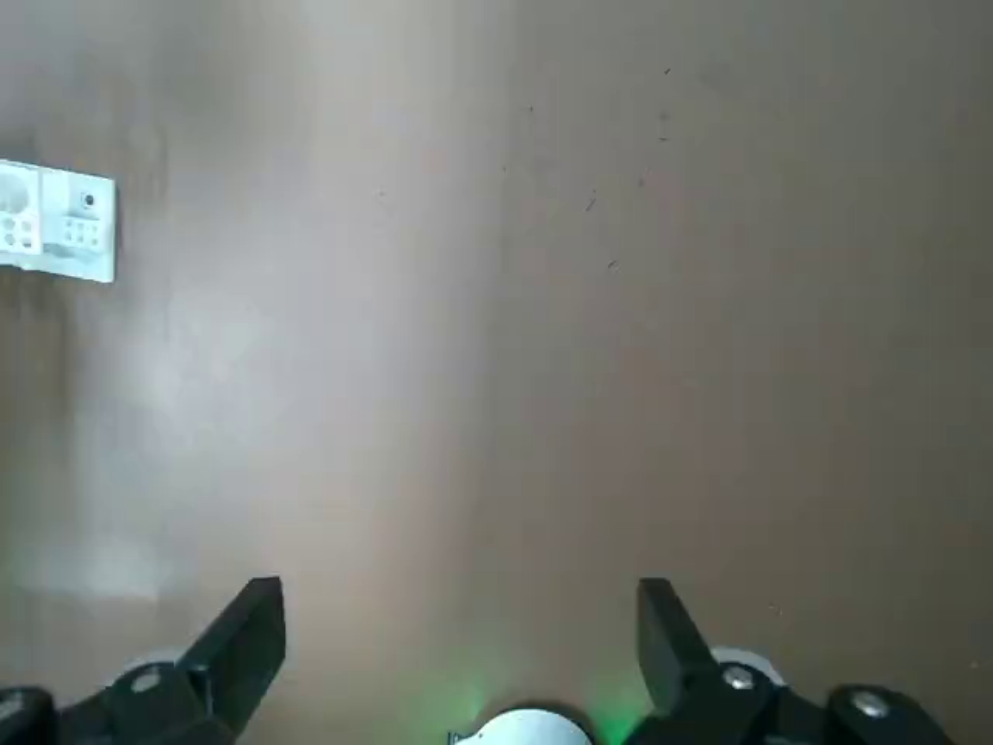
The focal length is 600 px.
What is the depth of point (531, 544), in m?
0.627
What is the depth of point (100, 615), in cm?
67.5
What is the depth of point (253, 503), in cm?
63.4
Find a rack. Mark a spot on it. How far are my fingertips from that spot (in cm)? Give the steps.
Where the fingertips would meet: at (465, 585), depth ≈ 15.6 cm
Rack: at (58, 222), depth ≈ 56.1 cm
Ahead = object depth − fingertip depth = 56.1 − 15.6 = 40.5 cm
Right of the fingertips ≈ -40.6 cm
Down from the fingertips ≈ -19.8 cm
Straight-line distance = √(ahead² + right² + down²) = √(40.5² + (-40.6)² + (-19.8)²) = 60.7 cm
